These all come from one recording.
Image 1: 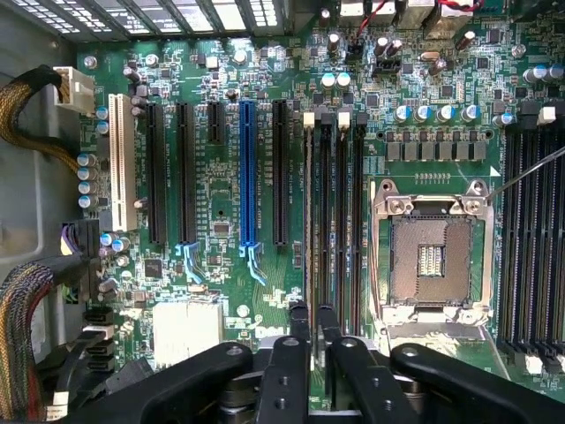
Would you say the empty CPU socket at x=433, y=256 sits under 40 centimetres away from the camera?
Yes
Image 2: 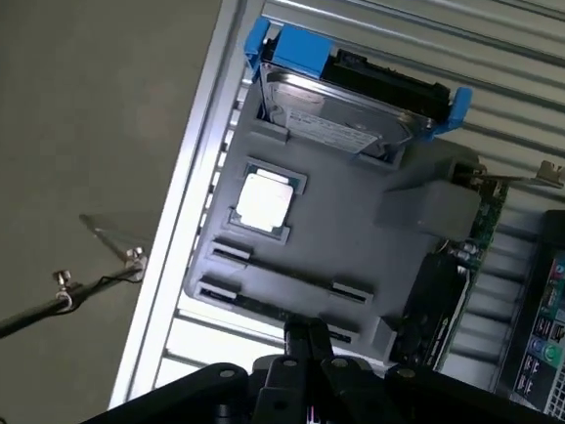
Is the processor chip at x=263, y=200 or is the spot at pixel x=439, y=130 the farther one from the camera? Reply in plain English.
The farther one is the processor chip at x=263, y=200.
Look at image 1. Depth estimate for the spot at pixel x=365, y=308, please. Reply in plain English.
22.5 centimetres or so.
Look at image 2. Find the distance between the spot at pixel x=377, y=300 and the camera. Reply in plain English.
34.3 centimetres or so.
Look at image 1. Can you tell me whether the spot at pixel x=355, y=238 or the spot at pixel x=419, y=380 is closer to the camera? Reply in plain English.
Closer: the spot at pixel x=419, y=380
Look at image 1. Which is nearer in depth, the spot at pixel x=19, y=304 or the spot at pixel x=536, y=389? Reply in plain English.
Looks like the spot at pixel x=19, y=304.
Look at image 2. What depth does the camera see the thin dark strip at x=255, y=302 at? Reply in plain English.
The thin dark strip at x=255, y=302 sits about 33.6 centimetres away.
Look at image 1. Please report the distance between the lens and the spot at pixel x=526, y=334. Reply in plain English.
Estimated at 21.7 centimetres.
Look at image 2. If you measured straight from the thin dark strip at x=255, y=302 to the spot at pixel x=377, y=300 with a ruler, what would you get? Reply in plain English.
Around 10.9 centimetres, point to point.
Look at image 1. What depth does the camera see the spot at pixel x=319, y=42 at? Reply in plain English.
Close to 21.7 centimetres.
